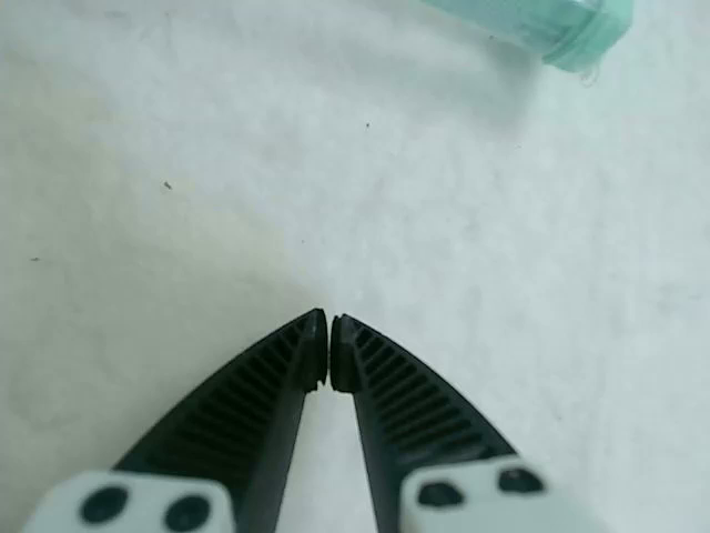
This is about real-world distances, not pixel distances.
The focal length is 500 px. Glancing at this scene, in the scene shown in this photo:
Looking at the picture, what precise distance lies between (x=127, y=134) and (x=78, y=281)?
0.048 meters

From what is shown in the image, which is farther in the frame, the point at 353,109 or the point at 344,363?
the point at 353,109

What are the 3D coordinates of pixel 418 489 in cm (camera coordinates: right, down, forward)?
(1.1, 3.5, 7.7)

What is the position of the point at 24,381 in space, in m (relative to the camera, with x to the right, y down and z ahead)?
(-0.095, 0.036, 0.149)

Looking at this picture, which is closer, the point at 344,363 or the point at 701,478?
the point at 344,363

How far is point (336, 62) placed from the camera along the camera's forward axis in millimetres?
171

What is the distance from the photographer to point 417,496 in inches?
2.98

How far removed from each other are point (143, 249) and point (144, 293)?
1.4cm

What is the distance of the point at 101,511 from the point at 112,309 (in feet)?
0.299

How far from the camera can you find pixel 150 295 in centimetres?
15.5

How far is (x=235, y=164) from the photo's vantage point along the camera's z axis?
6.40 inches

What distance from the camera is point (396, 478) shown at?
0.083 meters

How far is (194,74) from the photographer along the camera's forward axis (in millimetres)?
163

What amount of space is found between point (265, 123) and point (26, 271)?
85 millimetres

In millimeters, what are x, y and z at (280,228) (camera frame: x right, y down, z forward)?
(-22, -10, 163)

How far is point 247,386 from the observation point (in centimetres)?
10.4

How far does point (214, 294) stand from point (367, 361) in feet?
0.209

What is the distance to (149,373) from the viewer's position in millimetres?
153

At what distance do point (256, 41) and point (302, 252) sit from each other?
0.234ft

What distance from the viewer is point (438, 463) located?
0.279ft
